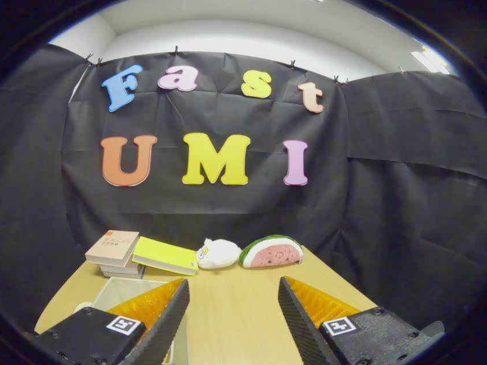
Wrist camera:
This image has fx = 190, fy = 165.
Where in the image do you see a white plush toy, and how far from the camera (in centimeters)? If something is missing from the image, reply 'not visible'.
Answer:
x=218, y=253, 74 centimeters
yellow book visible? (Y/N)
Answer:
Y.
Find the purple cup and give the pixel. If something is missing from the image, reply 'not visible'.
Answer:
not visible
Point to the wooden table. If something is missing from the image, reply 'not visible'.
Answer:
x=237, y=327
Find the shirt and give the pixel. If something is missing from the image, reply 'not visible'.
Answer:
not visible
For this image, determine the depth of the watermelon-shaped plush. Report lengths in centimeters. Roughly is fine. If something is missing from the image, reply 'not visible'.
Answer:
78 centimeters.
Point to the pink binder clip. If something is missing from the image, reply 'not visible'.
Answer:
not visible
